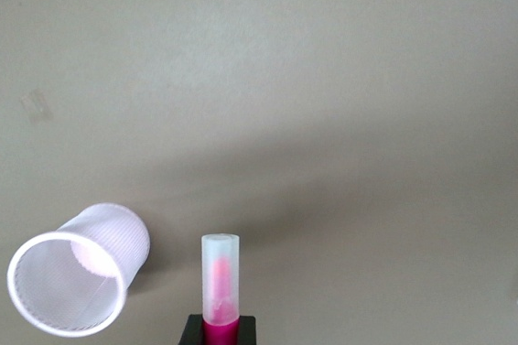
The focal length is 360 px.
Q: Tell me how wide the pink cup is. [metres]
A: Approx. 0.087 meters.
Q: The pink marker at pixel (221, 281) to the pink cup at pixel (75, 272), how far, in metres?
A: Approx. 0.269 meters.
